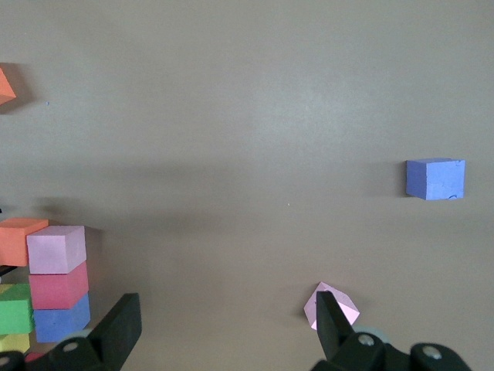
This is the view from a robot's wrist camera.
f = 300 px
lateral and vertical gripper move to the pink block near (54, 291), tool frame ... left: 29.7 cm and down: 14.3 cm
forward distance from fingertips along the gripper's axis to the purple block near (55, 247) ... 29.5 cm
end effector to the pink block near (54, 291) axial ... 29.8 cm
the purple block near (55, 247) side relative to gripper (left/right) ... left
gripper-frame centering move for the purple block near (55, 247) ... left: 28.7 cm and down: 7.0 cm
